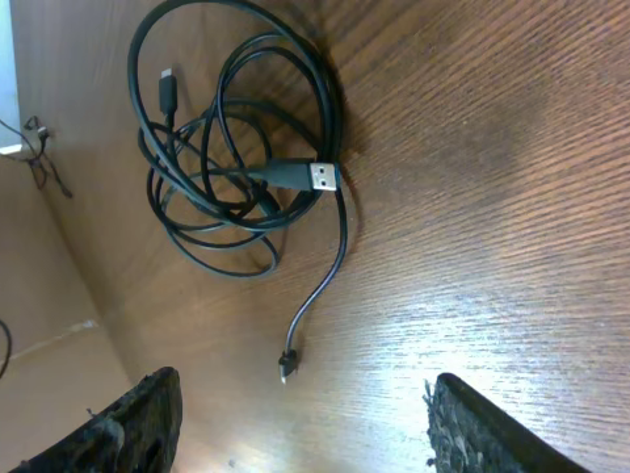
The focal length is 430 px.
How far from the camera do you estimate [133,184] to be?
1.478 feet

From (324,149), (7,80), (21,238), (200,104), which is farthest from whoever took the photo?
(21,238)

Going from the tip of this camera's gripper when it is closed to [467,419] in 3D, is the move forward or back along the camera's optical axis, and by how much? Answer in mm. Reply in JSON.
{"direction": "back", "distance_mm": 21}

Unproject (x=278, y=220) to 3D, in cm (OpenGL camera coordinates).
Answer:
(-1.8, 0.8, -21.5)

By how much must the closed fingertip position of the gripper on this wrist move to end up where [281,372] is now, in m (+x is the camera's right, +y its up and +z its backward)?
(-0.023, -0.063, -0.211)

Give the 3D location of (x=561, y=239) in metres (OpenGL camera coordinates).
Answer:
(0.082, -0.001, -0.142)

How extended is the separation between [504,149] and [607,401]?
9.6cm

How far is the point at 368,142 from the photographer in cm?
18.9

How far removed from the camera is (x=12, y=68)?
0.676m

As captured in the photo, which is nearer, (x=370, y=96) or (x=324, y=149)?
(x=370, y=96)

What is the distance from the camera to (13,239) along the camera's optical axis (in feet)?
2.862

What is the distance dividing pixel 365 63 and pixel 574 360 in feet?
0.453

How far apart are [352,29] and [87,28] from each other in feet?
1.097

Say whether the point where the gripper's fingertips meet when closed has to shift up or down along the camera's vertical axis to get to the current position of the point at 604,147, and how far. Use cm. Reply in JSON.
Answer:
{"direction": "up", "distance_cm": 6.0}

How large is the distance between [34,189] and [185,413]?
2.021 feet

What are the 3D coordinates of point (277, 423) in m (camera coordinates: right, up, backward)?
(-0.034, -0.169, -0.384)

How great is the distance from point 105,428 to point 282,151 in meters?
0.188

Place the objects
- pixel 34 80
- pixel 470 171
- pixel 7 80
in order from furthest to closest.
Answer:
pixel 7 80, pixel 34 80, pixel 470 171

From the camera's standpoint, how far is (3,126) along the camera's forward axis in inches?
31.47

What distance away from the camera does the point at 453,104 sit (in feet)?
0.502

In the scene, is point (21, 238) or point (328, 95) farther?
point (21, 238)

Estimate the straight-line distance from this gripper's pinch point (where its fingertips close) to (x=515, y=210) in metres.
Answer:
0.100

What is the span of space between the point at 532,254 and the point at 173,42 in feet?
0.839

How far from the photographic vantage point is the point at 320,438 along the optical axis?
0.329m

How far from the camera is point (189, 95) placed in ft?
0.962

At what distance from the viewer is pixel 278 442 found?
1.309 feet

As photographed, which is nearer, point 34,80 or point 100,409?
point 34,80
